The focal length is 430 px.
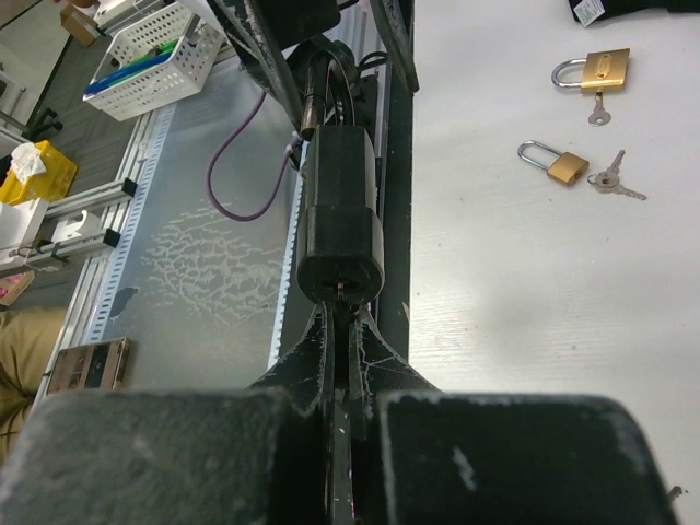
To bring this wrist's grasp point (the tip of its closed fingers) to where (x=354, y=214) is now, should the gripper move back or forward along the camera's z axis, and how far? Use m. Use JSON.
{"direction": "back", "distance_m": 0.024}

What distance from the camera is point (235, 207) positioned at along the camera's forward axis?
0.647 metres

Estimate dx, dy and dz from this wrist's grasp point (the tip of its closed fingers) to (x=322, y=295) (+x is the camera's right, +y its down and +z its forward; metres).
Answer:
(-0.007, -0.007, -0.012)

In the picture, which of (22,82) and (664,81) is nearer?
(664,81)

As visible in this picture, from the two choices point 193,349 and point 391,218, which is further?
point 193,349

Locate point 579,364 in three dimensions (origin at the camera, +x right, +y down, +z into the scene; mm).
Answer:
(194, 85, 359)

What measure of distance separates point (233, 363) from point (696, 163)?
0.523m

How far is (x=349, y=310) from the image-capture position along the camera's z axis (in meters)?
0.132

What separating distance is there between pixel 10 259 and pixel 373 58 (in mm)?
792

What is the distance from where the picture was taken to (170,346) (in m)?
0.591

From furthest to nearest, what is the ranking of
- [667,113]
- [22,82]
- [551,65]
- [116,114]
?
[22,82]
[116,114]
[551,65]
[667,113]

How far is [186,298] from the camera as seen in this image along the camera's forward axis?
0.614 m

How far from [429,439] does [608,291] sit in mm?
404

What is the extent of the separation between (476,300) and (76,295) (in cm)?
69.8

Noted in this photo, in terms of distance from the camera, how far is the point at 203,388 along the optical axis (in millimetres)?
531

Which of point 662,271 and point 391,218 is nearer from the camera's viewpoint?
point 662,271

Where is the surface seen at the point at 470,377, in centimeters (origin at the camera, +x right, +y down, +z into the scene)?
(11.2, 10.6, 39.5)

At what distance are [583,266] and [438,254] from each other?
141 mm

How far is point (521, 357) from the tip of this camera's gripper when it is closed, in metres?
0.288

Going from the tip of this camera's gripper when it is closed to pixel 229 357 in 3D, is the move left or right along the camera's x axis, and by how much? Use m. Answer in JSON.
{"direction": "left", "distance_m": 0.149}

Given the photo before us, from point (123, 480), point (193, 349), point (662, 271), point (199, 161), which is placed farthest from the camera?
point (199, 161)

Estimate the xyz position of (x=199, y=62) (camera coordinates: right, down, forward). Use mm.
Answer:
(-291, -389, 820)

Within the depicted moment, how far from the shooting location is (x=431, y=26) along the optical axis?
613 mm

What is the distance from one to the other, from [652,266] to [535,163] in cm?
15.2

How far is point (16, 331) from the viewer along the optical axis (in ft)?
2.819

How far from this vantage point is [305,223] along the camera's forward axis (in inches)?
4.95

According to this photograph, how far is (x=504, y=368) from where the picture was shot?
38.5 centimetres
